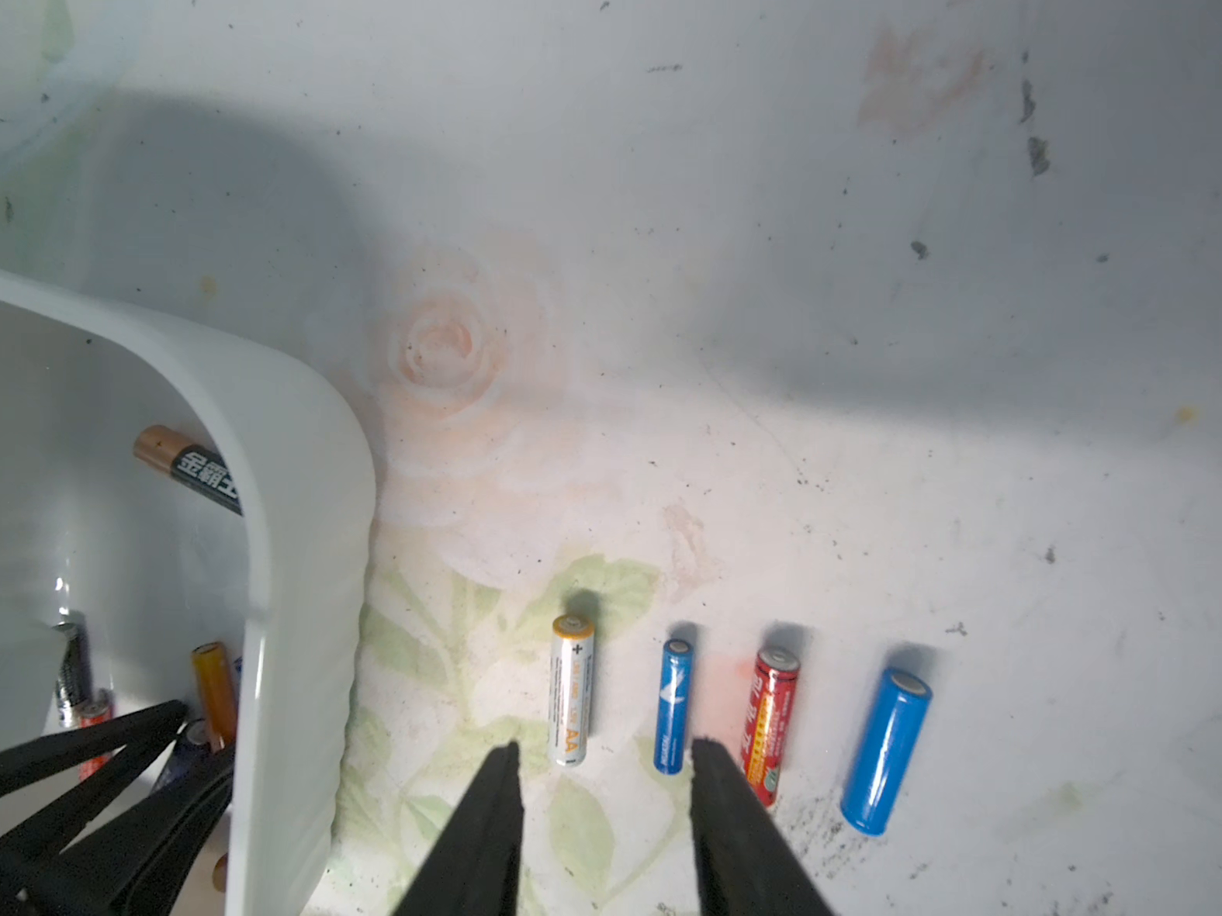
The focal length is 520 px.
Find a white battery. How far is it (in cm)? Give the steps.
Position in the image: (572, 658)
Endpoints: (567, 765), (574, 615)
Span in the image = √((574 - 567)² + (765 - 615)²) = 150 px
Actual span ≈ 5.0 cm
Depth = focal length × actual span / span in the image = 520 × 5.0 / 150 = 17.3 cm
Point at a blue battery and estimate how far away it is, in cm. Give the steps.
Position in the image: (904, 697)
Endpoints: (859, 830), (911, 674)
Span in the image = √((911 - 859)² + (830 - 674)²) = 164 px
Actual span ≈ 5.2 cm
Depth = focal length × actual span / span in the image = 520 × 5.2 / 164 = 16.5 cm
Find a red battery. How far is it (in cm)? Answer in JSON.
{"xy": [774, 685], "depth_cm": 16.4}
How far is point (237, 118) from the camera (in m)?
0.17
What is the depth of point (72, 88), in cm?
18.2
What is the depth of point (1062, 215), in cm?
13.8
